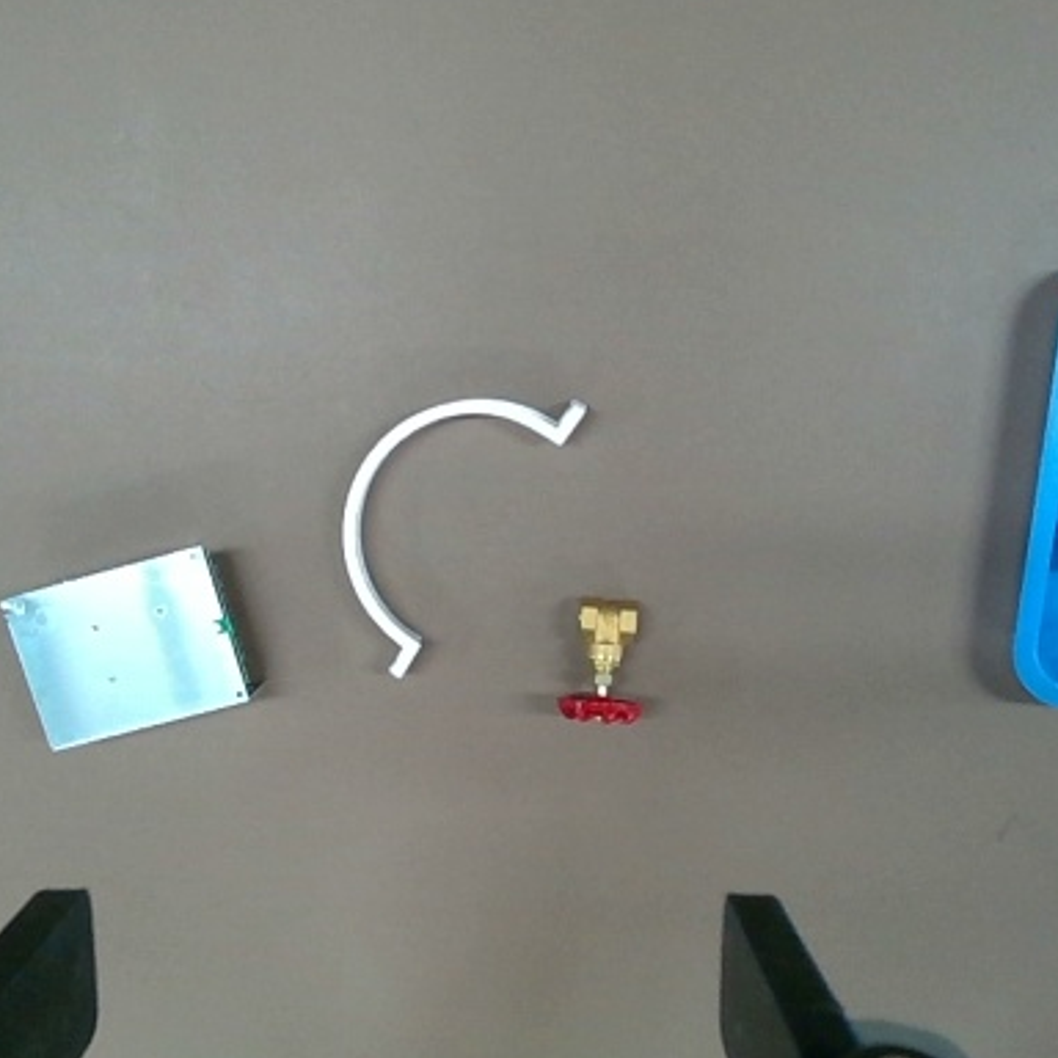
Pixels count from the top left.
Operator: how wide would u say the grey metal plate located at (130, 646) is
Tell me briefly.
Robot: About 0.130 metres.
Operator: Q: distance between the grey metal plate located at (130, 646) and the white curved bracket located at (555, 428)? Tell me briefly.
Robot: About 0.286 metres apart.
